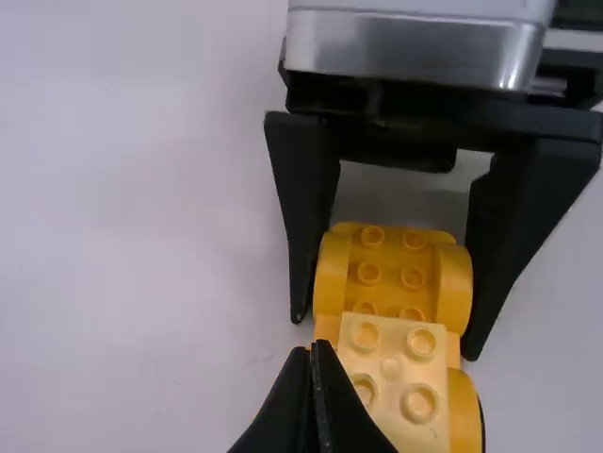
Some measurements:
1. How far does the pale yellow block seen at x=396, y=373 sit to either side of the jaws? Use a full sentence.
The TCP must translate sideways to align with the pale yellow block seen at x=396, y=373, by 2.4 centimeters right.
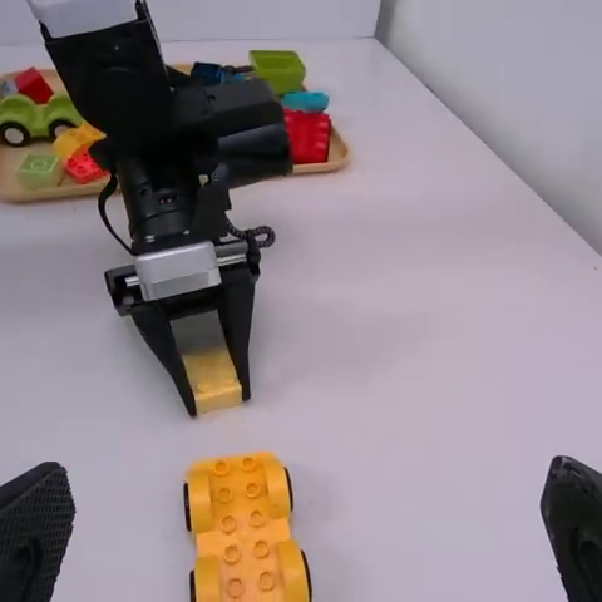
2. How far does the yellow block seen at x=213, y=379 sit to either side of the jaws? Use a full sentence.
The TCP must translate sideways to align with the yellow block seen at x=213, y=379, by 6.2 centimeters left.
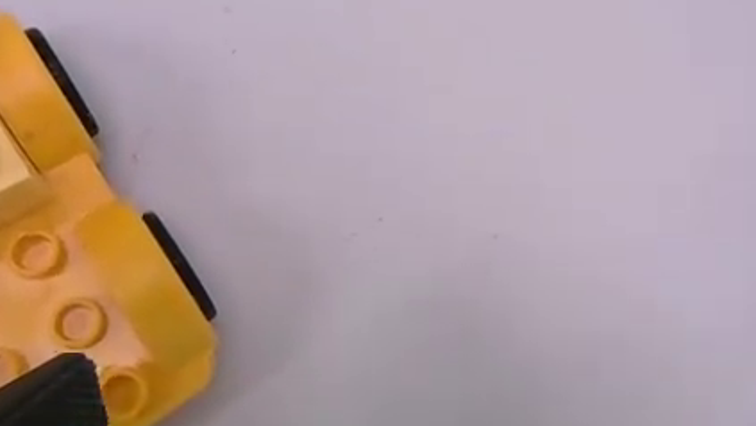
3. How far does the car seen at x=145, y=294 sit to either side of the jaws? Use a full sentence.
The TCP must translate sideways to align with the car seen at x=145, y=294, by 5.3 centimeters left.
